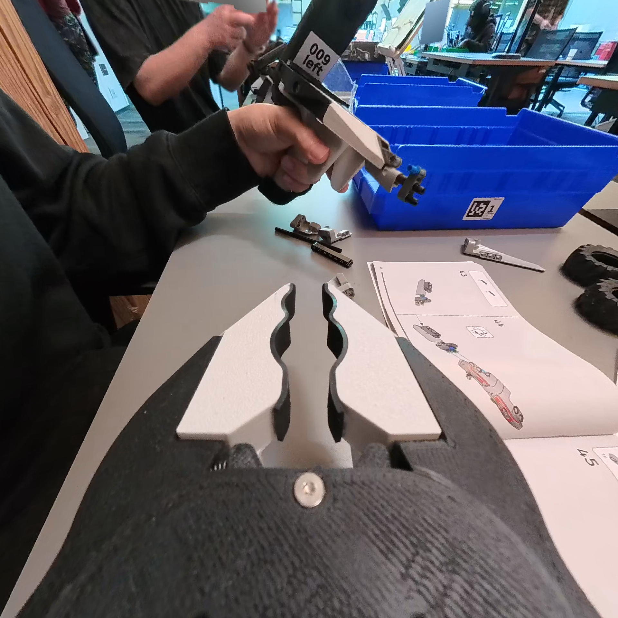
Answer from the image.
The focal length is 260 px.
What depth does the camera see the spot at (445, 117) at, in inches? Use a full sentence.
Looking through the camera, the spot at (445, 117) is about 17 inches away.

What depth does the camera see the grey table @ (234, 267) at, in inches? Use a full sentence.
Looking through the camera, the grey table @ (234, 267) is about 11 inches away.

What depth does the camera see the spot at (139, 79) at, in inches? Use a full sentence.
Looking through the camera, the spot at (139, 79) is about 26 inches away.

What depth does the camera see the spot at (19, 213) at, in inches? Use a full sentence.
Looking through the camera, the spot at (19, 213) is about 8 inches away.

What depth does the camera see the spot at (521, 421) at, in inches? Use a full sentence.
Looking through the camera, the spot at (521, 421) is about 6 inches away.

What depth does the camera see the spot at (244, 133) at, in inches? Use a full sentence.
Looking through the camera, the spot at (244, 133) is about 10 inches away.

